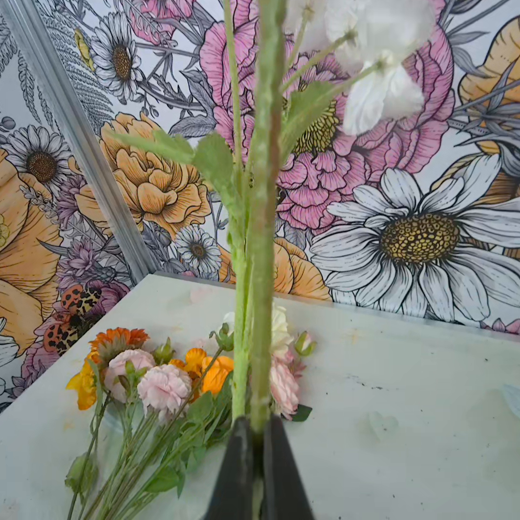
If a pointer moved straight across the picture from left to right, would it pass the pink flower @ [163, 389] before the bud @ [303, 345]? yes
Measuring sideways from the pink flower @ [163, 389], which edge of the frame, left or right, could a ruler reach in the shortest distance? left
